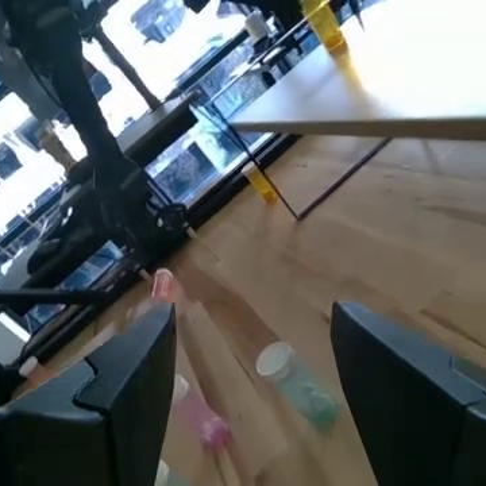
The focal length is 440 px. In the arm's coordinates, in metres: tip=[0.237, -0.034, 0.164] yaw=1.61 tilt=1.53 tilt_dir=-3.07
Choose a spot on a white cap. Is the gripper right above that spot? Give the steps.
White cap: pixel (274, 357)
Where the gripper would land: below the picture
Gap right in the picture ≈ -0.055 m
Gap up in the picture ≈ 0.140 m
Picture right, in the arm's axes = (cos(yaw), sin(yaw)) = (cos(1.61), sin(1.61)) = (-0.039, 0.999)
Picture up, in the arm's axes = (-sin(yaw), cos(yaw)) = (-0.999, -0.039)
Move = gap right × picture right + gap up × picture up = -0.055 × (-0.039, 0.999) + 0.140 × (-0.999, -0.039) = (-0.138, -0.060) m
Target = tip + move = (0.237, -0.034) + (-0.138, -0.060) = (0.099, -0.094) m
Distance to move = √((-0.138)² + (-0.060)²) = 0.150 m
Lined up (within 0.02 m)? 0.150 ≥ 0.02, so no
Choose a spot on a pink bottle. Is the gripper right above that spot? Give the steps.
Pink bottle: pixel (208, 425)
Where the gripper would land: below the picture
Gap right in the picture ≈ -0.151 m
Gap up in the picture ≈ 0.178 m
Picture right, in the arm's axes = (cos(yaw), sin(yaw)) = (cos(1.61), sin(1.61)) = (-0.039, 0.999)
Picture up, in the arm's axes = (-sin(yaw), cos(yaw)) = (-0.999, -0.039)
Move = gap right × picture right + gap up × picture up = -0.151 × (-0.039, 0.999) + 0.178 × (-0.999, -0.039) = (-0.172, -0.158) m
Target = tip + move = (0.237, -0.034) + (-0.172, -0.158) = (0.065, -0.192) m
Distance to move = √((-0.172)² + (-0.158)²) = 0.234 m
Lined up (within 0.02 m)? 0.234 ≥ 0.02, so no
